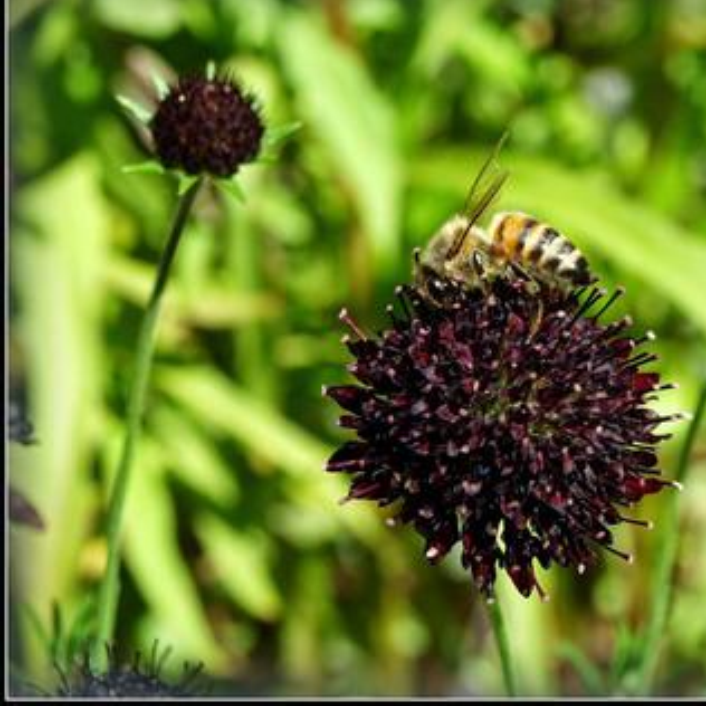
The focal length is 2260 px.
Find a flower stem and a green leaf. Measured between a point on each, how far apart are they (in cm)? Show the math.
Flower stem: at (132, 425), depth ≈ 16.5 cm
Green leaf: at (59, 365), depth ≈ 26.7 cm
Gap across the image ≈ 2.6 cm
Depth gap = 26.7 − 16.5 = 10.2 cm
Total distance = √(gap across the image² + depth gap²) = √(2.6² + 10.2²) = 10.5 cm
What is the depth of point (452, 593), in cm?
30.7
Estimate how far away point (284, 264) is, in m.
0.302
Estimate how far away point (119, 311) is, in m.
0.290
